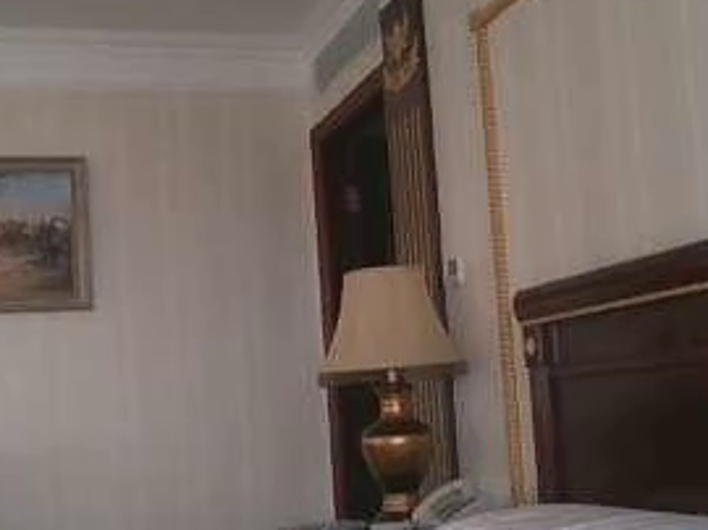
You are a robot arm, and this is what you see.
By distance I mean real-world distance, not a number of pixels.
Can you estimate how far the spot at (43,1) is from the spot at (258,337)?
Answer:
They're about 1.51 m apart.
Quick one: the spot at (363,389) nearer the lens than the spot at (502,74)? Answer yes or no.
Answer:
No
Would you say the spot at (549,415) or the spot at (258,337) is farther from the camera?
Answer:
Probably the spot at (258,337).
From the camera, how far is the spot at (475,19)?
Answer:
I'd say 2.89 m.
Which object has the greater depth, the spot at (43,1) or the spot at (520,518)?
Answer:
The spot at (43,1) is farther.
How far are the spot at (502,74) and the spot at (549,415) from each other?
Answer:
About 0.92 m, straight-line.
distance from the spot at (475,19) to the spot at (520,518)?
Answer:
That's roughly 1.44 m.
